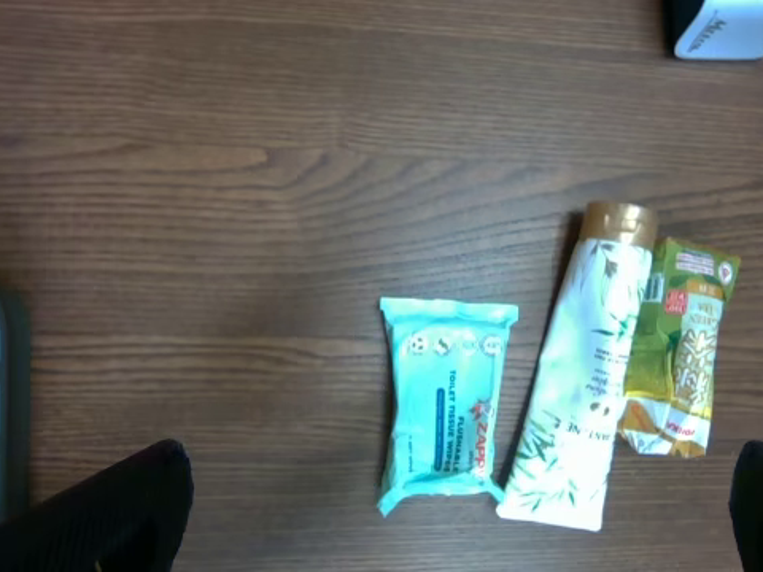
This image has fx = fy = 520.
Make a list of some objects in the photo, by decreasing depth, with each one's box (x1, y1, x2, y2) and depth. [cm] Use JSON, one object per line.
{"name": "green snack packet", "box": [618, 238, 741, 458], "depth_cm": 31.9}
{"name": "green snack packet", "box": [378, 297, 518, 516], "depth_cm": 31.8}
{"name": "white tube", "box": [498, 203, 656, 531], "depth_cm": 31.7}

